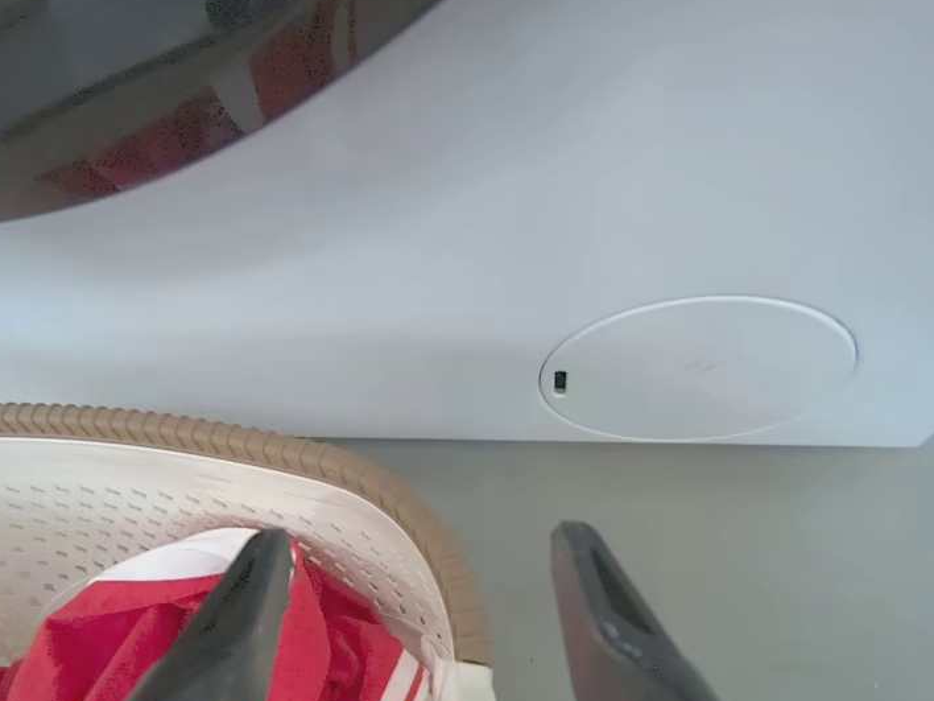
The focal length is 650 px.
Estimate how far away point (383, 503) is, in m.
0.18
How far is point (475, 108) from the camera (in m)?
0.13
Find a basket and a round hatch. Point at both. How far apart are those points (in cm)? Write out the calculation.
Basket: at (94, 423), depth: about 20.8 cm
Round hatch: at (697, 367), depth: about 21.1 cm
Difference in the image plane: about 19.8 cm
Depth difference = 21.1 - 20.8 = 0.3 cm
Straight-line distance = sqrt(difference in the image plane^2 + depth difference^2) = sqrt(19.8^2 + 0.3^2) = 19.8 cm
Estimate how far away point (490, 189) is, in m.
0.15
